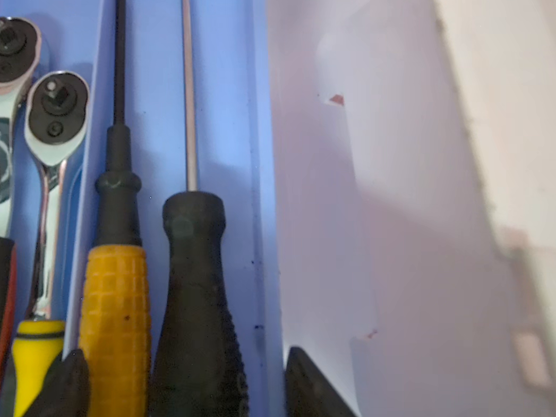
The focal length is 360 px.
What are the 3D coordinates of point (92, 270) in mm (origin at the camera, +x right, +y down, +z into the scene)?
(-56, 18, 100)

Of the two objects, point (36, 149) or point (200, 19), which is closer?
point (36, 149)

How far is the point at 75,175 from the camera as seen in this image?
116mm

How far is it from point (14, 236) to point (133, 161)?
0.051 meters

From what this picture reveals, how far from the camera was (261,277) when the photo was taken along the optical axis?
10.7 centimetres

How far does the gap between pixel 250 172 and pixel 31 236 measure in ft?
0.274

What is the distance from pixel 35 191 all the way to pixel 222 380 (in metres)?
0.092

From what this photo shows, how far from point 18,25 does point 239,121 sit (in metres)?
0.096

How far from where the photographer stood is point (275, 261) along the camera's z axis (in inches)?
4.07

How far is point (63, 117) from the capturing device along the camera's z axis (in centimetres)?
11.3

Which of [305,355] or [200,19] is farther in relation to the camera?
[200,19]

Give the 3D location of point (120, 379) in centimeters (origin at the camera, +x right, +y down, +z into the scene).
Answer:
(-4.3, 4.3, 9.4)

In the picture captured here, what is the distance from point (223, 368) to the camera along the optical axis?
96 millimetres

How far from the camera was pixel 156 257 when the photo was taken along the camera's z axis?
0.120 metres

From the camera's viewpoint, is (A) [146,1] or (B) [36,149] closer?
(B) [36,149]

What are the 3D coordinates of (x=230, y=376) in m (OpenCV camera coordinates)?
(-0.013, 0.040, 0.096)

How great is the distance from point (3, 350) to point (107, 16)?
0.119 meters

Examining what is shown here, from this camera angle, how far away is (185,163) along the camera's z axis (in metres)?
0.128

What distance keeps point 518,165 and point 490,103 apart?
13 millimetres

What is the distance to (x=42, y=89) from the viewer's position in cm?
11.2

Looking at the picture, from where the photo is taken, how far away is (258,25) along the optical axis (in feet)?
0.386
